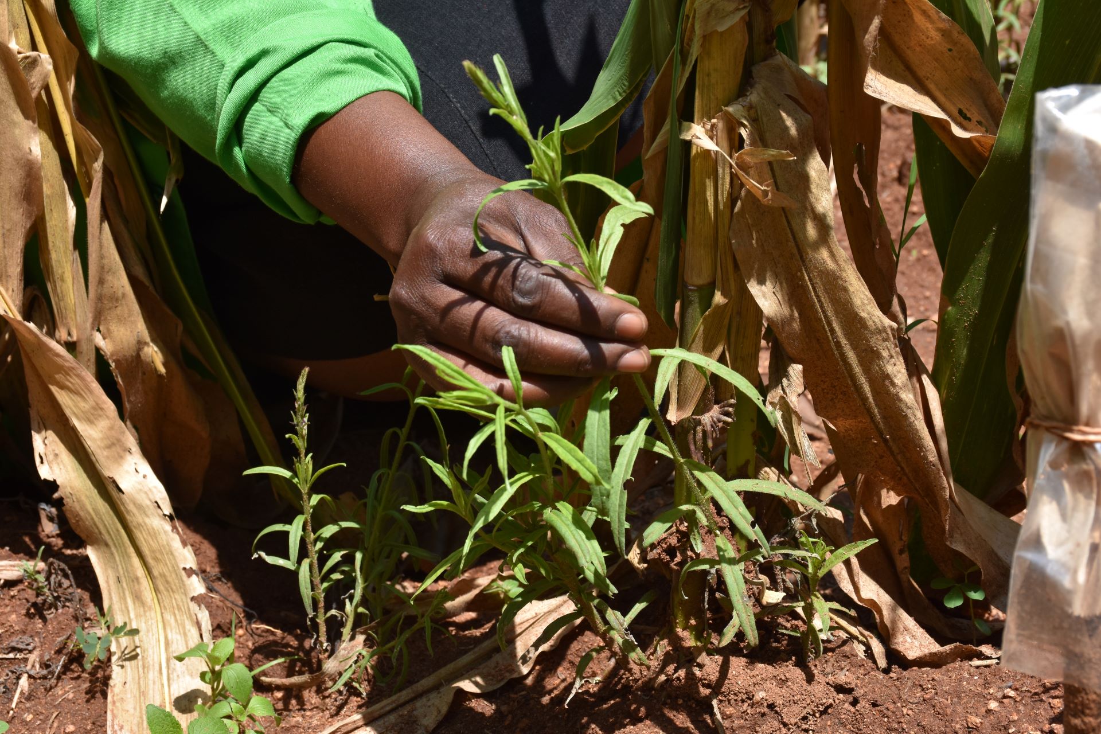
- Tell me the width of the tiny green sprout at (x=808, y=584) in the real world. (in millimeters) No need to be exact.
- around 59 mm
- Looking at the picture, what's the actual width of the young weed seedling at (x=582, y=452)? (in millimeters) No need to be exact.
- around 169 mm
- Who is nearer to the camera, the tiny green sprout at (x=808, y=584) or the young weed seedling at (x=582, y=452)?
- the young weed seedling
